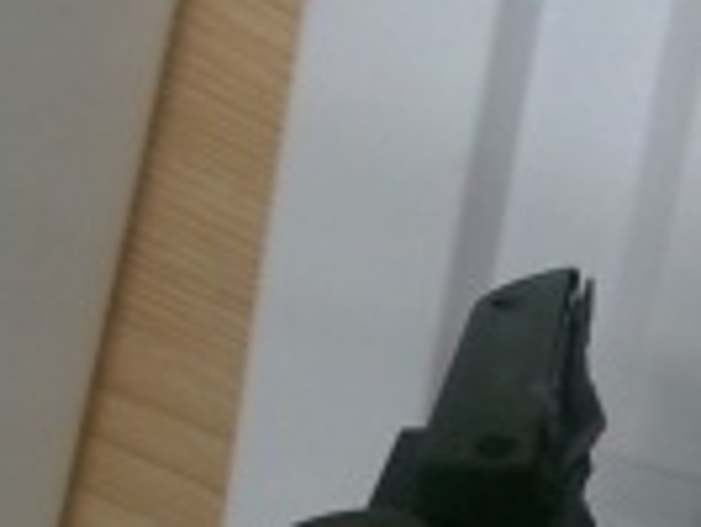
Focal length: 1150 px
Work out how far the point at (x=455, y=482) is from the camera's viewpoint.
Approx. 0.078 metres
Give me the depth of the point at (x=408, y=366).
Approx. 0.178 metres
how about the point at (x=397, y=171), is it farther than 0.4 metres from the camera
No
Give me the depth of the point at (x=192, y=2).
Approx. 0.226 metres
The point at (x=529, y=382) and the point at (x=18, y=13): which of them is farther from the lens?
The point at (x=18, y=13)
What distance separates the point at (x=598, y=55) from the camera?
Approx. 0.165 metres
